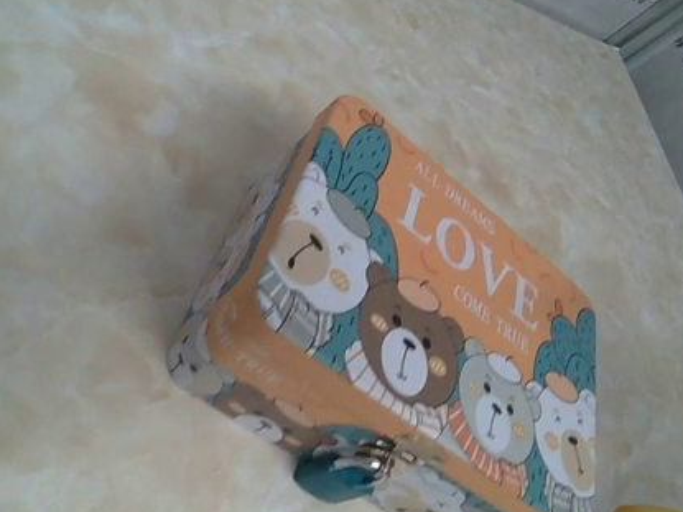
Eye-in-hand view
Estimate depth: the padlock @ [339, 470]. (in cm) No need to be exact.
26 cm

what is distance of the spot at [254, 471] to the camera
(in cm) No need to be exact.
26 cm

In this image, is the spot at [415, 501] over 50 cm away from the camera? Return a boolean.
false

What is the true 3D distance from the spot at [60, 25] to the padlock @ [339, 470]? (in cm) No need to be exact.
24 cm

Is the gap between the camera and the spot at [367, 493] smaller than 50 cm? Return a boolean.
true

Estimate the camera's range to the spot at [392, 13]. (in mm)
493 mm

